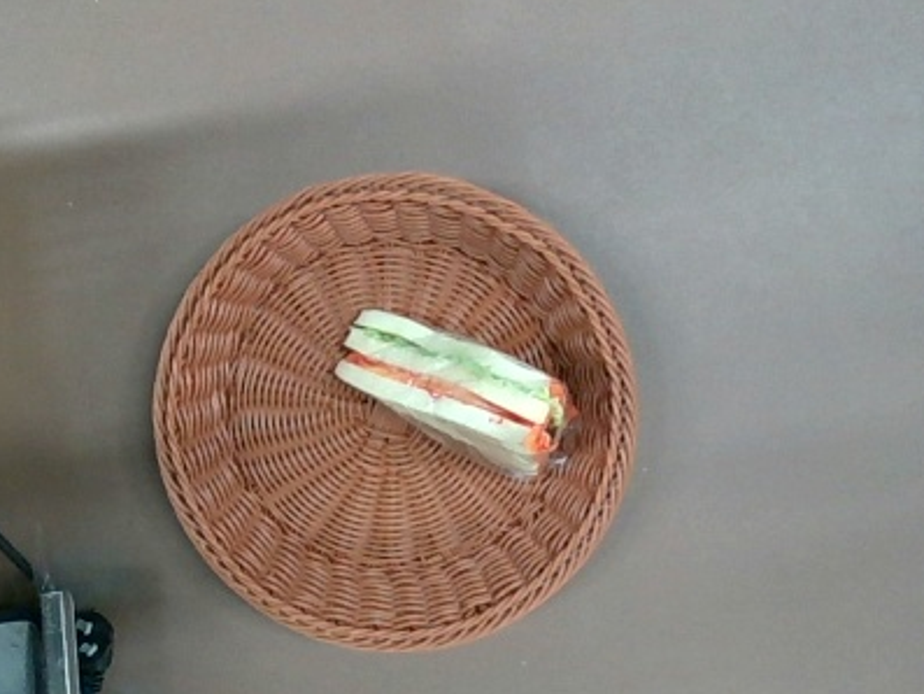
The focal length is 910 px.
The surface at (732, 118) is 0 centimetres above the table.
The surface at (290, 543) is 2 centimetres above the table.
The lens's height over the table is 60 centimetres.
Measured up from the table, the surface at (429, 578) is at 2 centimetres.
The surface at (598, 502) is 5 centimetres above the table.
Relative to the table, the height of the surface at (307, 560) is 2 centimetres.
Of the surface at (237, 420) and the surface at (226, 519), the surface at (226, 519) is higher.
